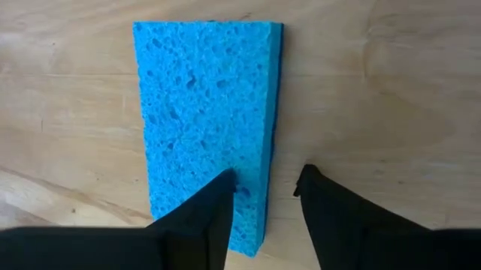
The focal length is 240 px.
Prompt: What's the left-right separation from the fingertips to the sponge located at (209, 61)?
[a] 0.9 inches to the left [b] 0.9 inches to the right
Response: [a] 0.9 inches to the left

